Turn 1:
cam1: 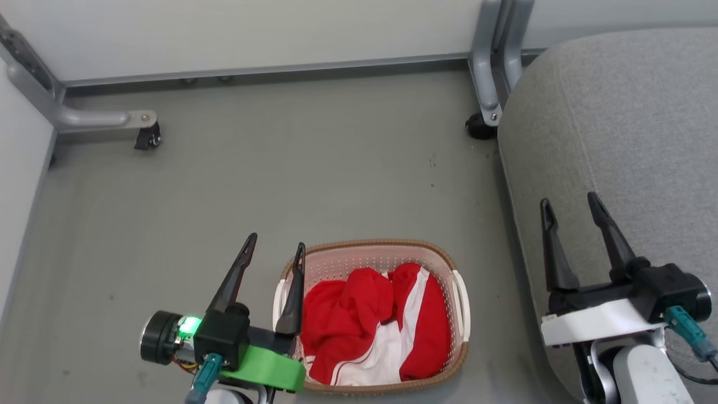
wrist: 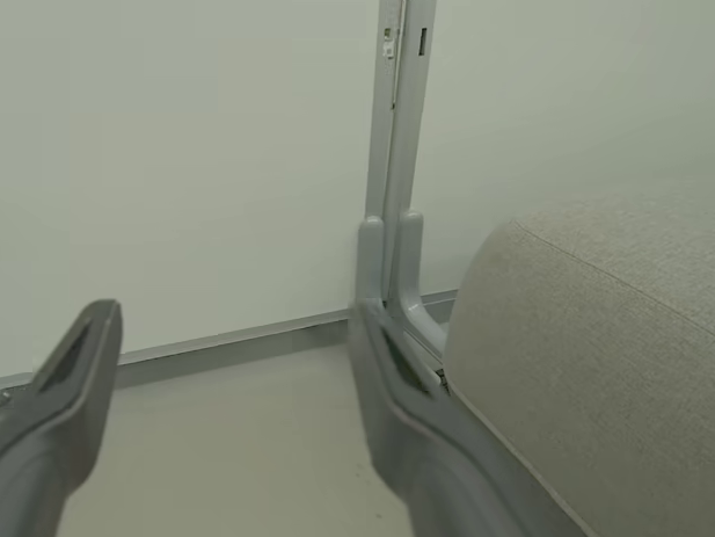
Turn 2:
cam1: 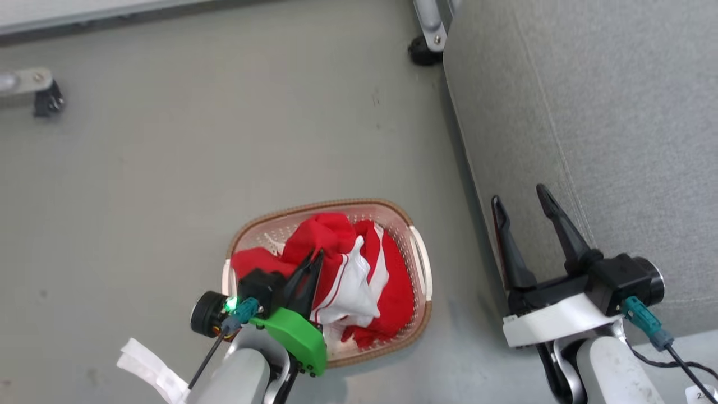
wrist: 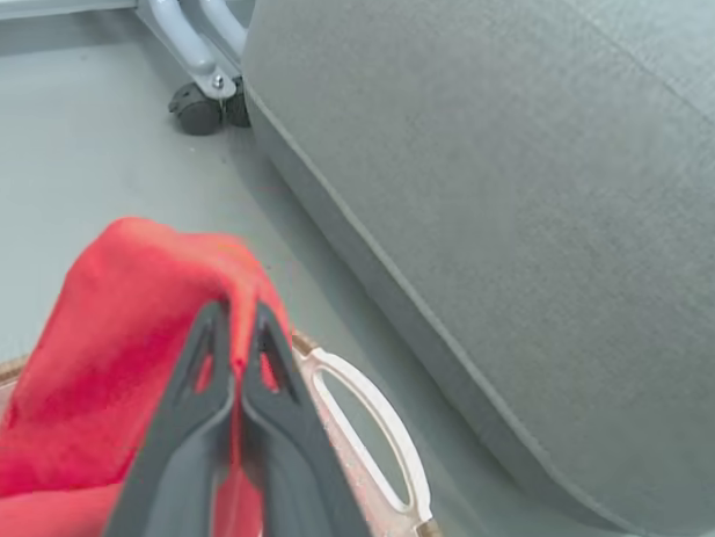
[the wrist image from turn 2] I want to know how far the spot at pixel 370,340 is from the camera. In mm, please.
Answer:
About 584 millimeters.
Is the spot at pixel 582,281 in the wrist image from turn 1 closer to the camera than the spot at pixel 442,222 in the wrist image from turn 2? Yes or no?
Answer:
No.
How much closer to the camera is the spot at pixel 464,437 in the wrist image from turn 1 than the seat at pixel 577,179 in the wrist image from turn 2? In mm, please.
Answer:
282 millimeters.
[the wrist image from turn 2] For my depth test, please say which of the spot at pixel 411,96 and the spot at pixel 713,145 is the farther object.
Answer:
The spot at pixel 411,96.
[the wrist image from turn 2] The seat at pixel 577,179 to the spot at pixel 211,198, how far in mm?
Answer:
About 378 millimeters.
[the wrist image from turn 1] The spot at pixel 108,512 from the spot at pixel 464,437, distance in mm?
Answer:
About 683 millimeters.
